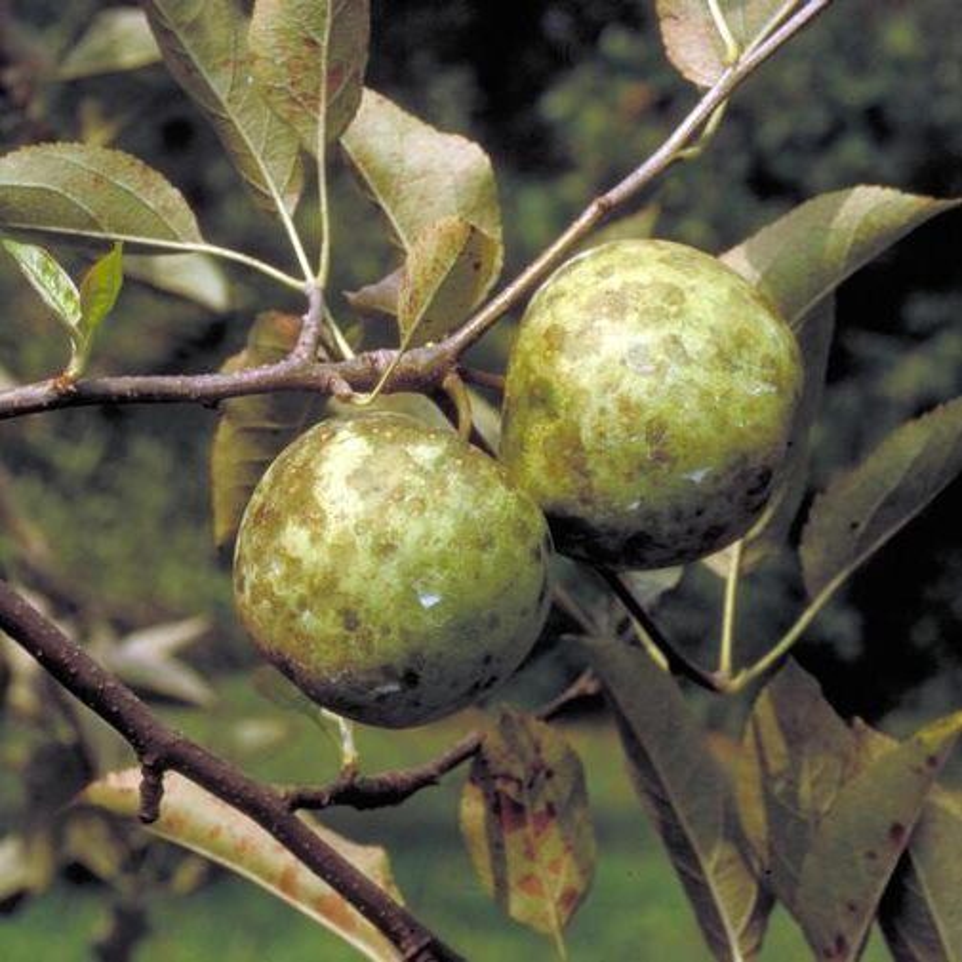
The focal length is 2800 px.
Q1. 5 centimeters wide hole, the green apple @ (650, 404) pass or not
Reply YES or NO.
A1. NO.

Q2. I need the actual distance from the green apple @ (650, 404) to the brown branch @ (418, 774), not the on-screen one. Measure in cm. Roughly is fine.
A2. Roughly 13 centimeters in a straight line.

